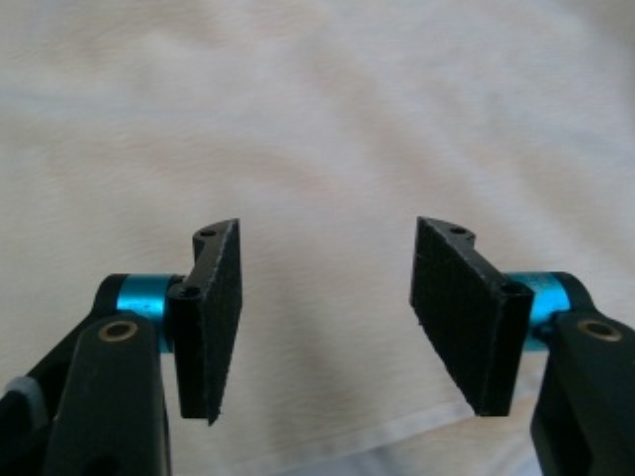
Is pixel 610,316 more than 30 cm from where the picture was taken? No.
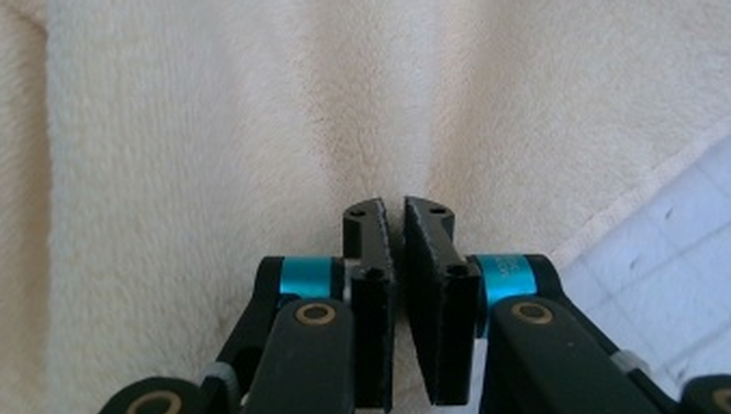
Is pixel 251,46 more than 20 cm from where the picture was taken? No.
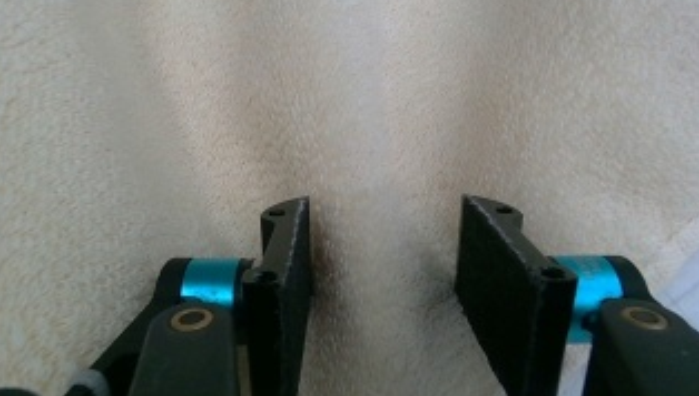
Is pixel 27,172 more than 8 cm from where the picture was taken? Yes.
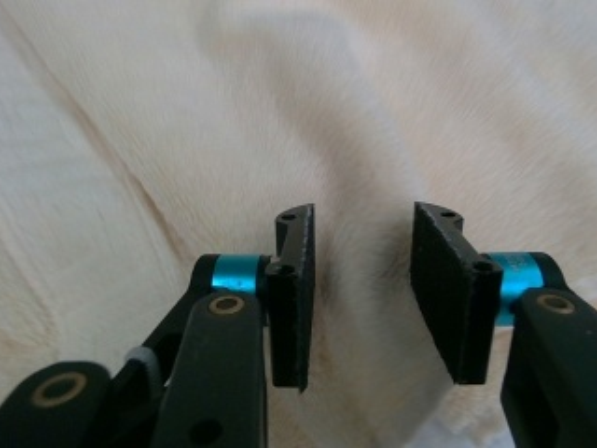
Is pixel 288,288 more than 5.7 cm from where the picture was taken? Yes.
